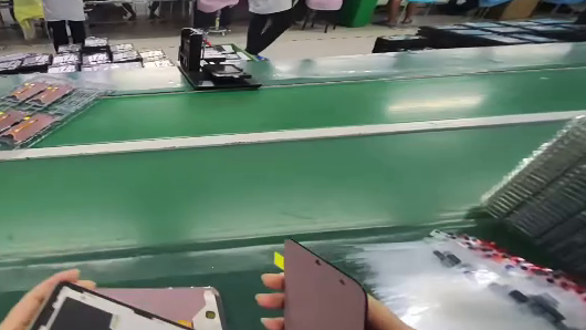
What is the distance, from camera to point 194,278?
0.457m

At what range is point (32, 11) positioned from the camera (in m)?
2.836

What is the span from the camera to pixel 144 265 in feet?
1.455

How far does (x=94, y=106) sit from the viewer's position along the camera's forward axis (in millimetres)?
781

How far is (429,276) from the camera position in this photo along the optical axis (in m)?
0.549

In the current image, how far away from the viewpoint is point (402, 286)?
21.05 inches

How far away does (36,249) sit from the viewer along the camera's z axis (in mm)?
417
